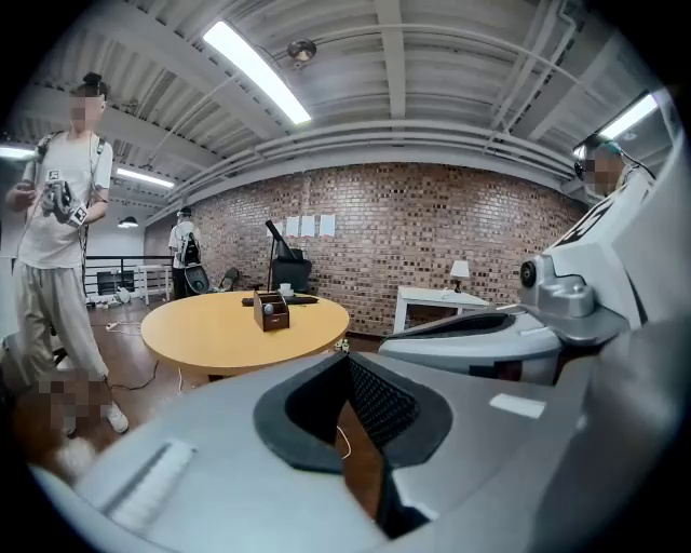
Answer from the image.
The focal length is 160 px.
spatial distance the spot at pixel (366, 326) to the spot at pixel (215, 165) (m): 3.7
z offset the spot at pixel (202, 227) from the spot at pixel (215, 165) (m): 1.0
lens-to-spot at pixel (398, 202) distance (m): 2.0
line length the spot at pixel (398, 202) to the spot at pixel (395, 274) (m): 0.9
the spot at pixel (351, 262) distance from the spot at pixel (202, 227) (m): 3.7
